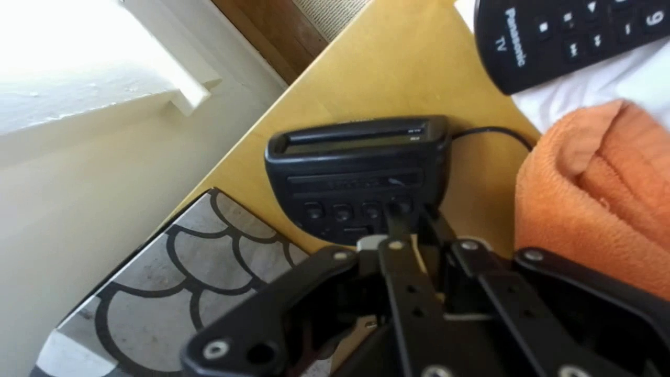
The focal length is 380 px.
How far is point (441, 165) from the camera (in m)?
0.186
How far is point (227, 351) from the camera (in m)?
0.083
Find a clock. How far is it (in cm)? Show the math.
Location: (356, 165)
Opposite edges: (274, 193), (449, 172)
Size in the image = √((449 - 274)² + (193 - 172)²) = 176 px
Real size ≈ 9.1 cm
Depth = focal length × real size / size in the image = 380 × 9.1 / 176 = 19.6 cm
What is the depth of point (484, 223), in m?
0.243
